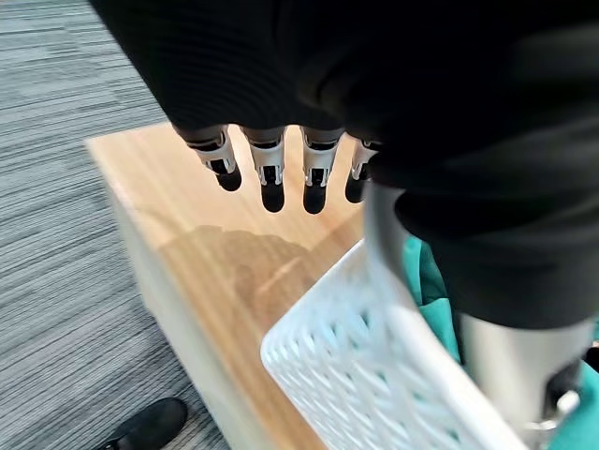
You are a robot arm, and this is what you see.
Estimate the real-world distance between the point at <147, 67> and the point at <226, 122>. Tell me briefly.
Somewhere around 2.3 cm.
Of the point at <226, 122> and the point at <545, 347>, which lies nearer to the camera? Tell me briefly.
It looks like the point at <545, 347> is nearer.
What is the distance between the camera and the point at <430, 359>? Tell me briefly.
Close to 7.7 cm.
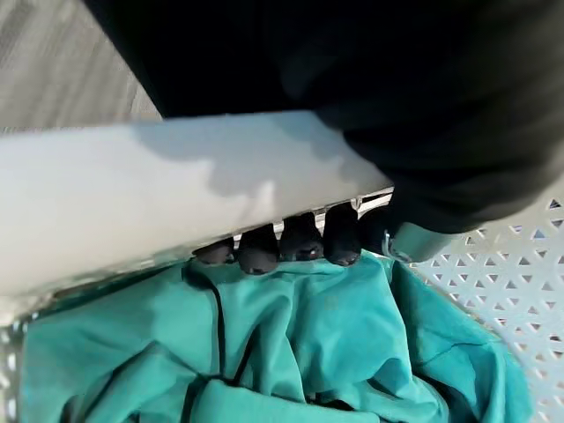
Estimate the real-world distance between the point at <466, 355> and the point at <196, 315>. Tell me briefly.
Somewhere around 17.2 cm.
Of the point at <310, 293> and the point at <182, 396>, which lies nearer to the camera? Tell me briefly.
It looks like the point at <182, 396> is nearer.
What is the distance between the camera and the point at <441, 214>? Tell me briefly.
Close to 7.4 cm.
